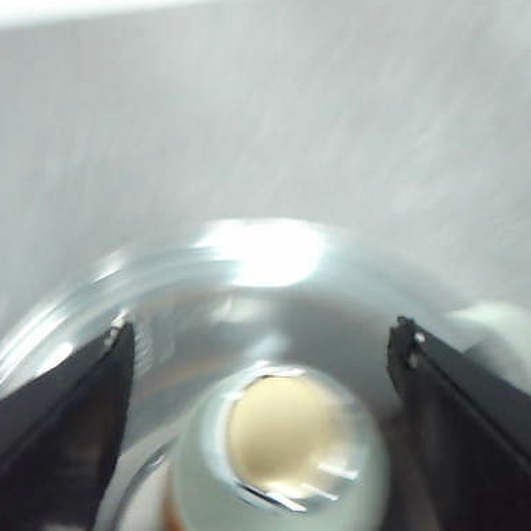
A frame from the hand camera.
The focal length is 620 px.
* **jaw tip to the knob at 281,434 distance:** 2.5 in.
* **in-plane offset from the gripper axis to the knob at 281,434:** 0.2 in right, 2.1 in down.
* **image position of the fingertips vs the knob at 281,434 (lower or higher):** Higher.
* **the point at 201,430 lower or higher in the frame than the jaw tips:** Lower.
